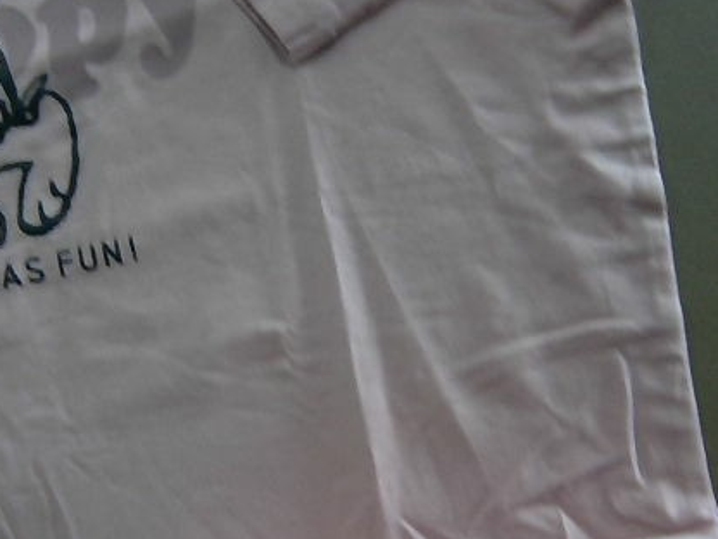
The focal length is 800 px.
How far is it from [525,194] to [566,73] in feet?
0.14

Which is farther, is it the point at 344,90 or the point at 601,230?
the point at 344,90

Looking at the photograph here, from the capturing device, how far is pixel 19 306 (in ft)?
1.00

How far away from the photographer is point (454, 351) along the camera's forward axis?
0.919ft

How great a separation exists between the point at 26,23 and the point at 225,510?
0.667 feet

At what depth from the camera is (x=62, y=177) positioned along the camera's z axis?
30.7 cm

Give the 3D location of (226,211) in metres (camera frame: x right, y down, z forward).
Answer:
(-0.049, -0.021, 0.294)

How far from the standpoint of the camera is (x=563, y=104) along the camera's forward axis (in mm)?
278

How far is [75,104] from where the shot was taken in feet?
1.01

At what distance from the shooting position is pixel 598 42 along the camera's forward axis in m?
0.28

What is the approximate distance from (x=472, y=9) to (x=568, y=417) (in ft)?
0.48

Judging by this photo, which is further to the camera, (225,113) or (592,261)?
(225,113)

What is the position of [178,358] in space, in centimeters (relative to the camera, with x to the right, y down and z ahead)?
(-6.7, 3.3, 29.3)

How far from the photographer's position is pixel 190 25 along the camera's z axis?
0.30 meters

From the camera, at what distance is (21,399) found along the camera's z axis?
0.30 m

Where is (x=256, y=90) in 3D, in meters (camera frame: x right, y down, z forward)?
(-0.038, -0.066, 0.295)

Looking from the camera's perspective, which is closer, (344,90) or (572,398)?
(572,398)

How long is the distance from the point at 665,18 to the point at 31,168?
0.24 metres

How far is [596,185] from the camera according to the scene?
0.894 feet

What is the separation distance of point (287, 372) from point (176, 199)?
7.7cm

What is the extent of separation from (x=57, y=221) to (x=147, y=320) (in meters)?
0.05
